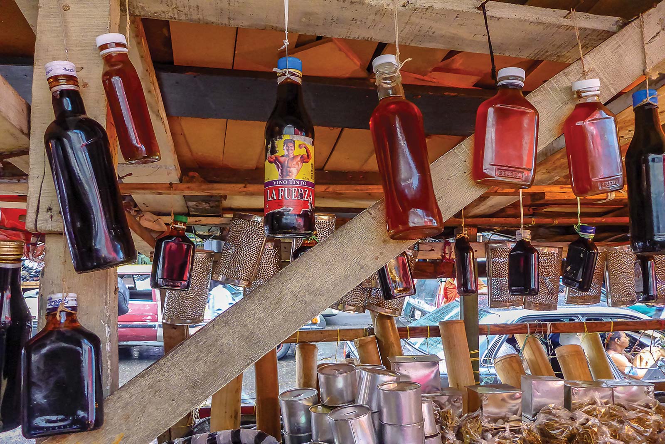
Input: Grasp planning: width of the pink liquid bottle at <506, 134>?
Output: Side to side, the width of the pink liquid bottle at <506, 134> is about 94 mm.
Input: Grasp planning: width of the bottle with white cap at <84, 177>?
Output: Side to side, the width of the bottle with white cap at <84, 177> is about 73 mm.
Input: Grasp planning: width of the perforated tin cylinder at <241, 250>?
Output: Side to side, the width of the perforated tin cylinder at <241, 250> is about 104 mm.
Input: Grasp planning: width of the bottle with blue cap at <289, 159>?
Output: Side to side, the width of the bottle with blue cap at <289, 159> is about 68 mm.
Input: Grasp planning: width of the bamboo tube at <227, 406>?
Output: Side to side, the width of the bamboo tube at <227, 406> is about 79 mm.
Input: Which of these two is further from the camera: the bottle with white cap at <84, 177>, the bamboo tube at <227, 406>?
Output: Checking the bottle with white cap at <84, 177> against the bamboo tube at <227, 406>, the farther from the camera turns out to be the bamboo tube.
